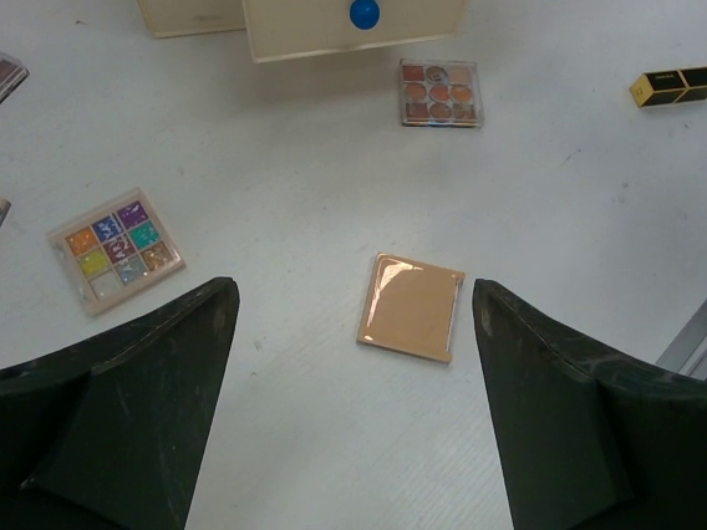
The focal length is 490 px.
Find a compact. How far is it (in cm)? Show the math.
Position in the image: (412, 306)
Edge pixels: (403, 352), (424, 263)
Size in pixels = √((424 - 403)² + (352 - 263)²) = 91 px
True size ≈ 6.8 cm
Distance = focal length × true size / size in pixels = 490 × 6.8 / 91 = 36.6 cm
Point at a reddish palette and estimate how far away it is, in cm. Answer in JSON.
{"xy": [440, 92], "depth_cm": 42.9}
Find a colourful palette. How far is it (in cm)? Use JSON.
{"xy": [117, 251], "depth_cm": 34.7}
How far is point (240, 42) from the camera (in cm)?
43.6
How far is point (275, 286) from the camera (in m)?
0.353
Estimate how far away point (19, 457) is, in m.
0.060
